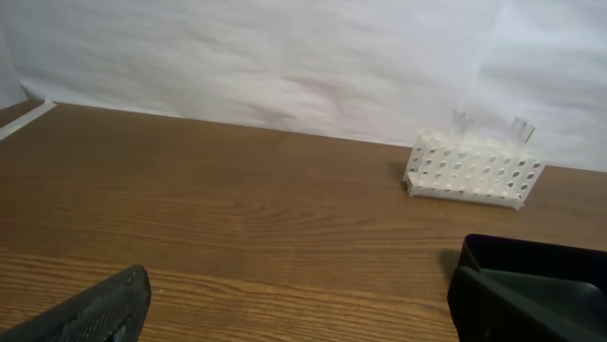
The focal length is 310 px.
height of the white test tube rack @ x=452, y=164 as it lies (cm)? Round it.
10 cm
